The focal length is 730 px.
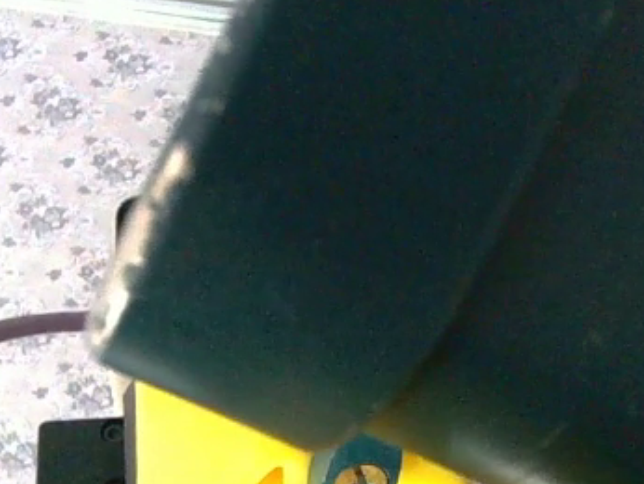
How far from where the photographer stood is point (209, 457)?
0.344ft

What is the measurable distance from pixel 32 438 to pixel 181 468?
0.661 metres

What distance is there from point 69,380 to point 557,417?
2.329ft

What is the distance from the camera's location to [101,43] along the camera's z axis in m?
0.773

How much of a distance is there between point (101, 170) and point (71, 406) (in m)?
0.234

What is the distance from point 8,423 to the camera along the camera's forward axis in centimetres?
69.7

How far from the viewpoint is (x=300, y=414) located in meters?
0.061

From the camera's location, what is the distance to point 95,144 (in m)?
0.755

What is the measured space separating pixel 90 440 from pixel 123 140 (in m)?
0.626

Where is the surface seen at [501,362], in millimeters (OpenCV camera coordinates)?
(15, 10, 60)

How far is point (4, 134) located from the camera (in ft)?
2.441

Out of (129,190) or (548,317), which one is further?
(129,190)

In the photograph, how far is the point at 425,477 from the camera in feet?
0.368

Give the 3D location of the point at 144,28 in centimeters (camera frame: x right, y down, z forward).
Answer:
(-18.5, -22.3, 78.2)

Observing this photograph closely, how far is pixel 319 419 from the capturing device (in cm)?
6.2

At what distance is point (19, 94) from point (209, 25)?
0.203m

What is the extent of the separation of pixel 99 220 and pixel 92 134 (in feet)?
0.291

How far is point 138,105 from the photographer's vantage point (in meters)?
0.768

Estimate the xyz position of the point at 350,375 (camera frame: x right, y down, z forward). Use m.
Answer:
(0.002, 0.011, 0.059)

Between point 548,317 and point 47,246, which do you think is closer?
point 548,317
